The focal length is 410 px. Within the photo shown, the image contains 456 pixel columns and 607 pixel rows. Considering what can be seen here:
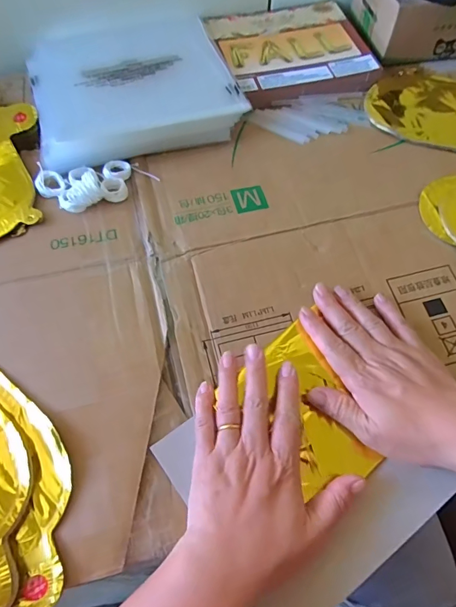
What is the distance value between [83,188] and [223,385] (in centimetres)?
24.6

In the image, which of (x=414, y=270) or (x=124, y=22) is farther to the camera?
(x=124, y=22)

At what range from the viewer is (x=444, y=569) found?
0.401 meters

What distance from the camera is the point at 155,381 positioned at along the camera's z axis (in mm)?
340

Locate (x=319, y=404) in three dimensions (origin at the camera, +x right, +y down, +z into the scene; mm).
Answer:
(73, 80, 324)

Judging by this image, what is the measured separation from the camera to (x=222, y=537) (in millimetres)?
258

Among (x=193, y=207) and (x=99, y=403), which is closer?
(x=99, y=403)

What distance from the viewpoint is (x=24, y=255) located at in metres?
0.395

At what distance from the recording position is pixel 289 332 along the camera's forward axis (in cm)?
35.9

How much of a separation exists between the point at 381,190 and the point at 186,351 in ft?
0.878

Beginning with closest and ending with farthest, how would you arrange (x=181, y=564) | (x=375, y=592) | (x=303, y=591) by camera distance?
(x=181, y=564)
(x=303, y=591)
(x=375, y=592)

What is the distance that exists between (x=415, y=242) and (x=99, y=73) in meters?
0.414

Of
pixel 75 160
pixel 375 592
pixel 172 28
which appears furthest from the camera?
pixel 172 28

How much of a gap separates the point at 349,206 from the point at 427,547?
34.9 centimetres

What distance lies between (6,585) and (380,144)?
0.524 metres

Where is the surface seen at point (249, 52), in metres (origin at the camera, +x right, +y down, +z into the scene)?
(0.028, -0.322, 0.522)

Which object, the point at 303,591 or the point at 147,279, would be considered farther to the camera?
the point at 147,279

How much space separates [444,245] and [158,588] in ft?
1.229

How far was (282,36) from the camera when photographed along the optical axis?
0.539 metres

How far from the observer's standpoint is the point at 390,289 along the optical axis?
1.255 ft

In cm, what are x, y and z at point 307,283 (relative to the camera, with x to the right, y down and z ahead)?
(7.4, -1.9, 38.2)

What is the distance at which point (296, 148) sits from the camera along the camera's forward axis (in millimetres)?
461

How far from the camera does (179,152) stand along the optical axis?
1.514 ft
